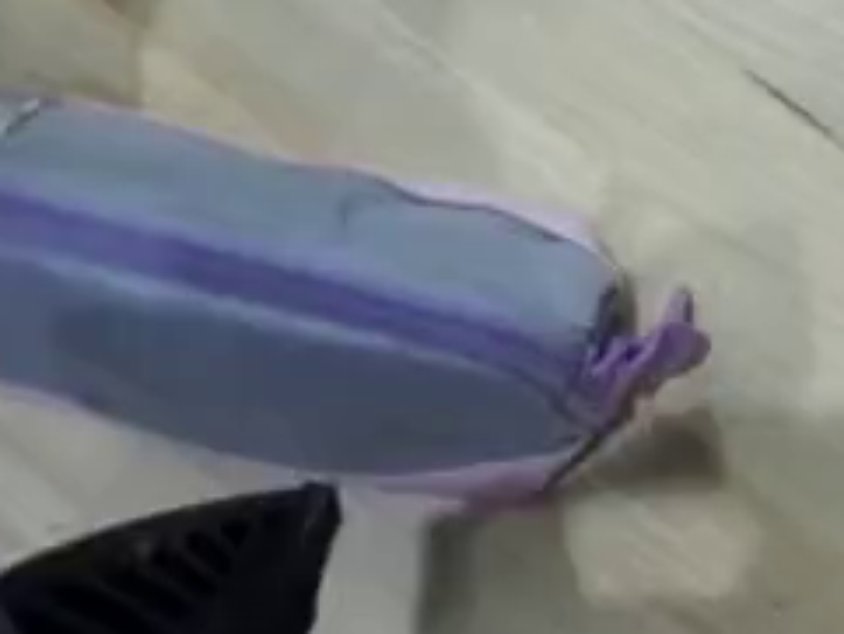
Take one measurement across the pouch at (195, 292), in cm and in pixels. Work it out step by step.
True size ≈ 7.1 cm
Endpoints: (162, 433), (231, 147)
Size in pixels = √((231 − 162)² + (433 − 147)²) = 294 px
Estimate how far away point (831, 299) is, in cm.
35.6
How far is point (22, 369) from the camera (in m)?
0.303
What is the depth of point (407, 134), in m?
0.365
